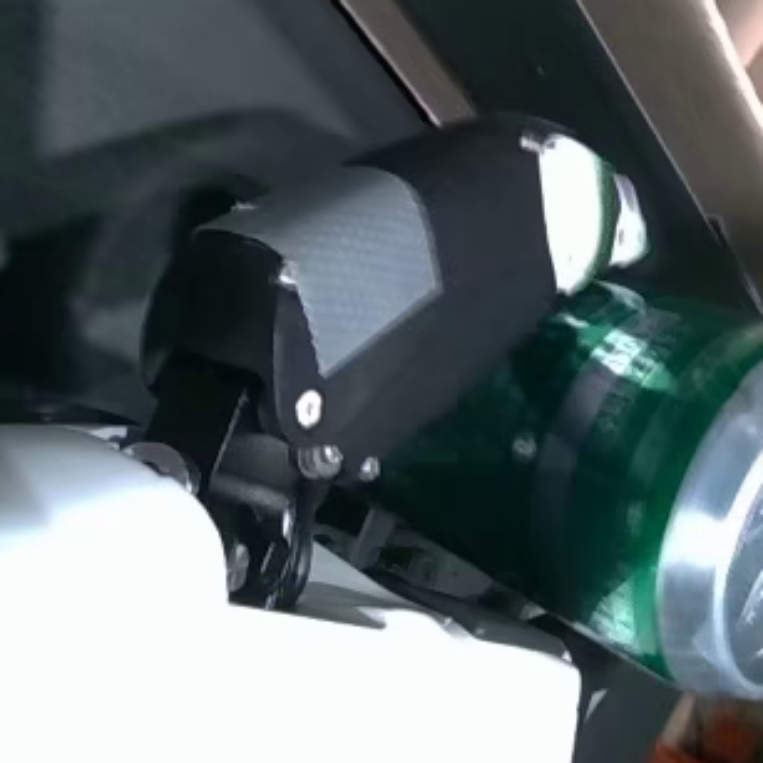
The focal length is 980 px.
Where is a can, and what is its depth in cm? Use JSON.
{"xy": [664, 473], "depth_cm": 11.7}
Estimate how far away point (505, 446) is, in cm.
13.5
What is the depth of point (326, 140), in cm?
22.3
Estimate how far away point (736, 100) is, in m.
0.17
